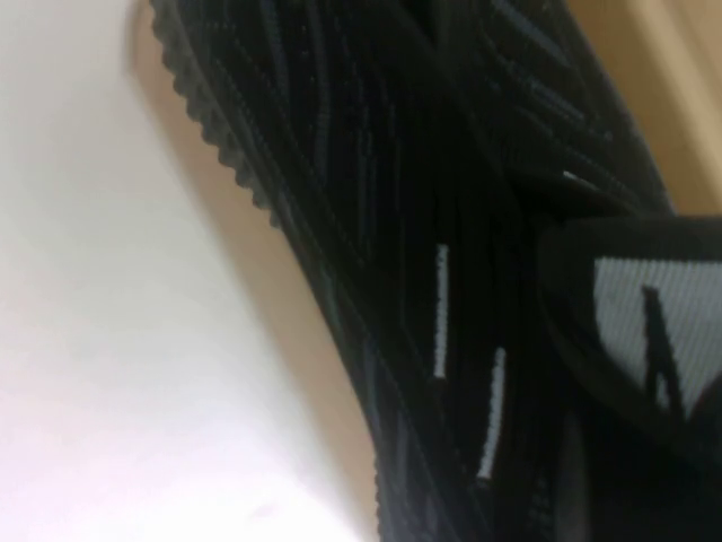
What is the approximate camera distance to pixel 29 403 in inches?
13.43

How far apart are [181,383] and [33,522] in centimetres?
9.5

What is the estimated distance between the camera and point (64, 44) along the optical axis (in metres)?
0.381

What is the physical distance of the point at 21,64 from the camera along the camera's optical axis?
0.370 m

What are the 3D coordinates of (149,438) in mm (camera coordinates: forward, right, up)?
(359, -106, -84)

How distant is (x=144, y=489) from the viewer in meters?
0.354

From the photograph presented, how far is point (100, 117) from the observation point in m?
0.381

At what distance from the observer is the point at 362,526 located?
394 mm

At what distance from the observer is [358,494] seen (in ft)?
1.302

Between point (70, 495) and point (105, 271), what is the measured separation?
11.5 cm

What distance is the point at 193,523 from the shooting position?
0.360 m

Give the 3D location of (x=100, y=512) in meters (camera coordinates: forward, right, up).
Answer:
(0.345, -0.126, -0.117)

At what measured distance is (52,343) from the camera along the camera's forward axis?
1.149 feet

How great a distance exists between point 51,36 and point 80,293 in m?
0.145

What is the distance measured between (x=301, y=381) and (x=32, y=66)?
0.750 feet

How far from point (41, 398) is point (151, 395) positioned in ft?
0.174

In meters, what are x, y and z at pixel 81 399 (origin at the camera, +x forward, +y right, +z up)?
(0.350, -0.138, -0.062)

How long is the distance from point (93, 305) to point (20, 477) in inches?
3.56
